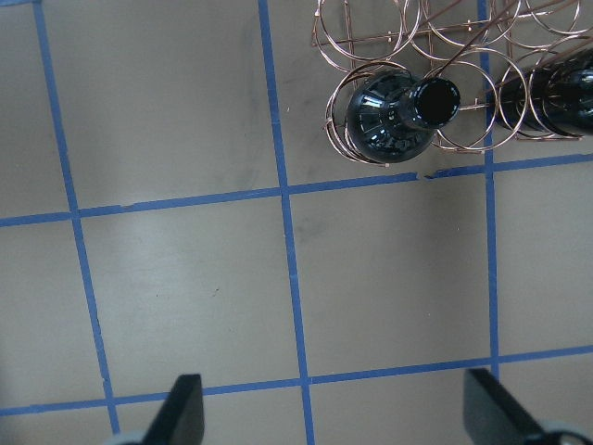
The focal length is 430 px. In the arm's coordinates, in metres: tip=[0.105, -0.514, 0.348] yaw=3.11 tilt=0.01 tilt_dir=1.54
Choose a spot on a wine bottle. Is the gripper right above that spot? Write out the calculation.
Wine bottle: at (396, 111)
Spot straight below the gripper: (309, 241)
Gap right in the image ≈ 0.053 m
Gap up in the image ≈ 0.117 m
Image right, in the arm's axes = (cos(yaw), sin(yaw)) = (cos(3.11), sin(3.11)) = (-1.000, 0.032)
Image up, in the arm's axes = (-sin(yaw), cos(yaw)) = (-0.032, -1.000)
Move = gap right · image right + gap up · image up = 0.053 · (-1.000, 0.032) + 0.117 · (-0.032, -1.000) = (-0.057, -0.115) m
Goal = tip + move = (0.105, -0.514) + (-0.057, -0.115) = (0.048, -0.629) m
Distance to move = √((-0.057)² + (-0.115)²) = 0.128 m
Lined up (within 0.02 m)? 0.128 ≥ 0.02, so no
